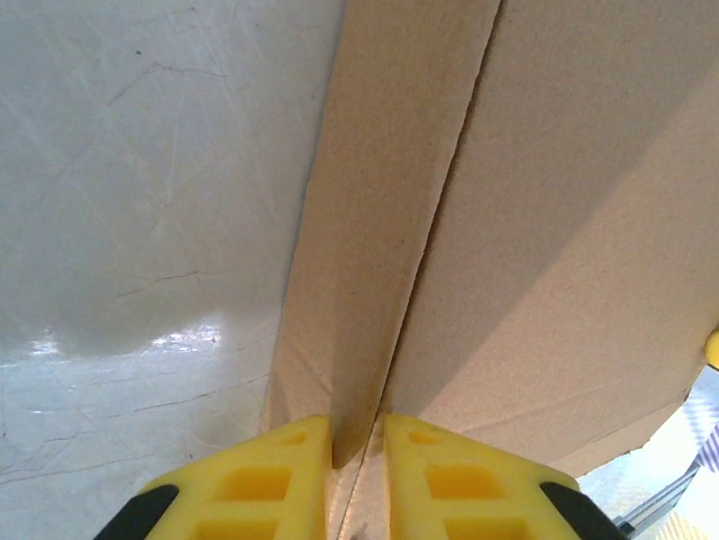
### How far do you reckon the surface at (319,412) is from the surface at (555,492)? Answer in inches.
2.1 inches

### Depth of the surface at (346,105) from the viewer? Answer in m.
0.088 meters

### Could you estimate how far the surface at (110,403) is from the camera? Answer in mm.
99 millimeters

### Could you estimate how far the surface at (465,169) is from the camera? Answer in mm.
76 millimeters

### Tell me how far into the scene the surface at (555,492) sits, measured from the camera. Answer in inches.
2.4 inches

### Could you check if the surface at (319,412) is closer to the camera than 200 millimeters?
yes

